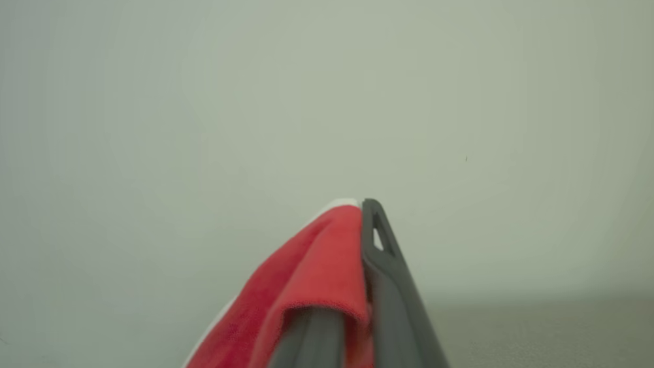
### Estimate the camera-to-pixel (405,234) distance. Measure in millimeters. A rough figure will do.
It's roughly 522 mm from the lens.

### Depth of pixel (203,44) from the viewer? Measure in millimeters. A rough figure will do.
468 mm from the camera.

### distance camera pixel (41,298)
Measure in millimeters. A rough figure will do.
Depth: 484 mm.

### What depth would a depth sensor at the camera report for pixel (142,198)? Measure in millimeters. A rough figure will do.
It's roughly 489 mm from the lens.

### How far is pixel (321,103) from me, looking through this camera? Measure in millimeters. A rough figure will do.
I'd say 488 mm.

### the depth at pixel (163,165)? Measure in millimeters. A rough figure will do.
Maybe 487 mm.

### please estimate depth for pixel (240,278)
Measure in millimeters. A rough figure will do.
Depth: 517 mm.

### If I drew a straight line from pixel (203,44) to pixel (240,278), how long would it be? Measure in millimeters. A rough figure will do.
344 mm or so.

